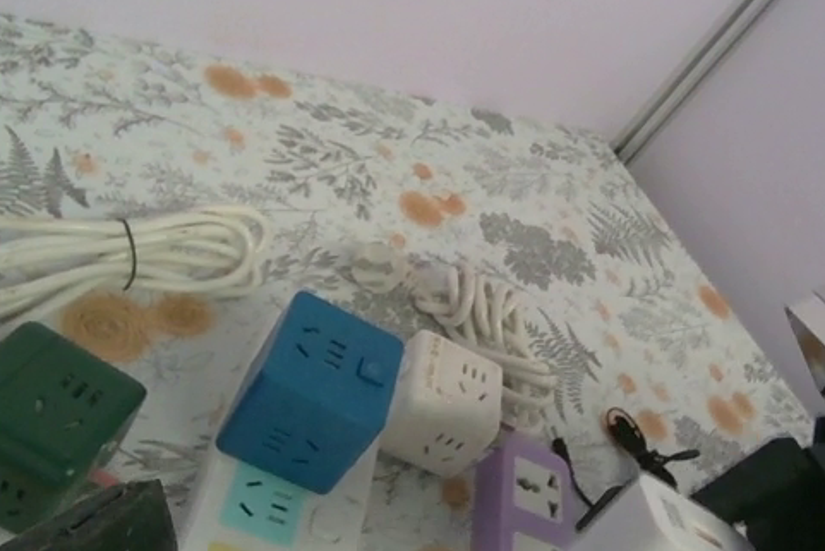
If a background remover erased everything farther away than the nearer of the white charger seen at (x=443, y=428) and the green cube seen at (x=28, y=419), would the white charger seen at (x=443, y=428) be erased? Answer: yes
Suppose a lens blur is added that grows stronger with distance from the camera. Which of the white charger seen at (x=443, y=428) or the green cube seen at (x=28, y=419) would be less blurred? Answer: the green cube
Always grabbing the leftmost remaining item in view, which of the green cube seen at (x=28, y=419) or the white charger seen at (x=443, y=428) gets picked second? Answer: the white charger
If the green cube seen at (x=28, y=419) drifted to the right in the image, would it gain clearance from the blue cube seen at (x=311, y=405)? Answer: no
